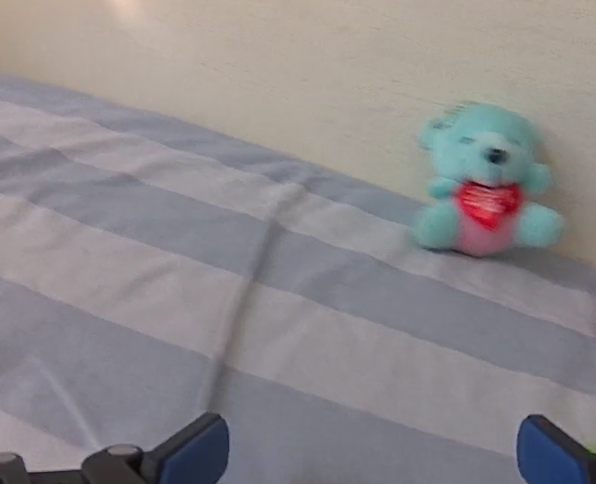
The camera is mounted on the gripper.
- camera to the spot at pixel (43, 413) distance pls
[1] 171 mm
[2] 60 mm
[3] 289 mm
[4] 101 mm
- [1] 171 mm
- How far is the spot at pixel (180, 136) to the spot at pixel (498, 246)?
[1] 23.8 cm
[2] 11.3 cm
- [1] 23.8 cm
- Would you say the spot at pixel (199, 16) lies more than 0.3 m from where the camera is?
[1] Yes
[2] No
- [1] Yes
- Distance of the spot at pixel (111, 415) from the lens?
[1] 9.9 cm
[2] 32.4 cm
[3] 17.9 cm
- [3] 17.9 cm
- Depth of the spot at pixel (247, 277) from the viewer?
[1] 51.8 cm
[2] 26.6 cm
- [2] 26.6 cm
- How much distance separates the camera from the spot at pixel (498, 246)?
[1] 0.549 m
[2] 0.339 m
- [2] 0.339 m
